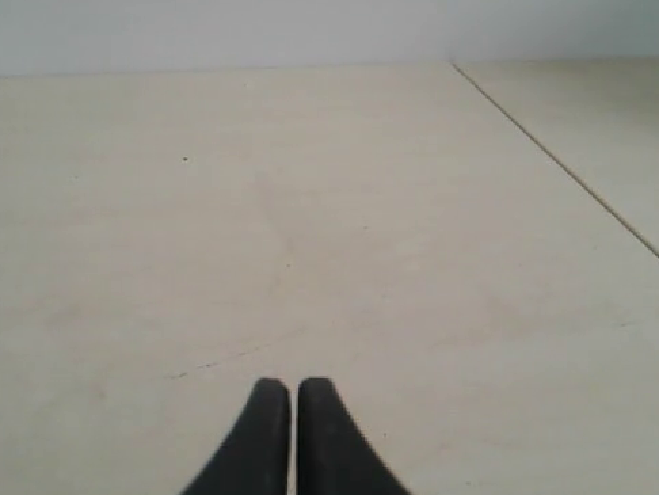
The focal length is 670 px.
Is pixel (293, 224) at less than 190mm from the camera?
No.
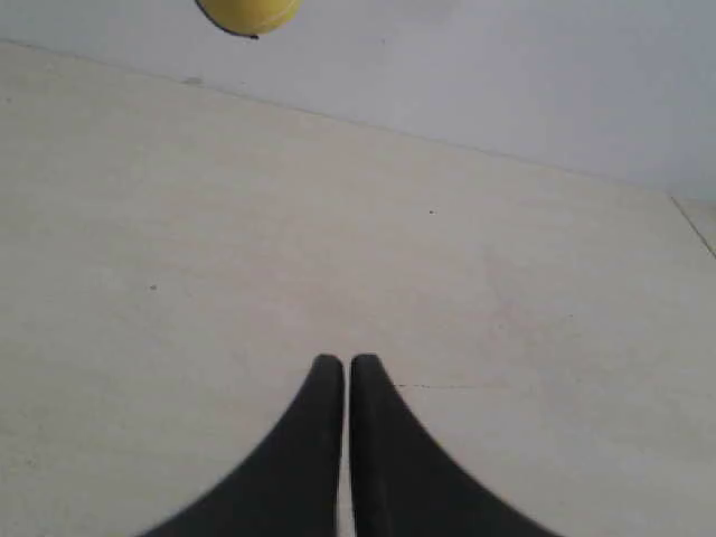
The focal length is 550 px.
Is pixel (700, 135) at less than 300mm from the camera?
No.
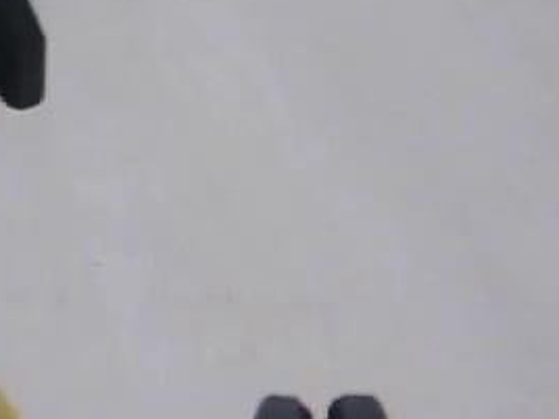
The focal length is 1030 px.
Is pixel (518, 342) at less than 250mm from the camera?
No.
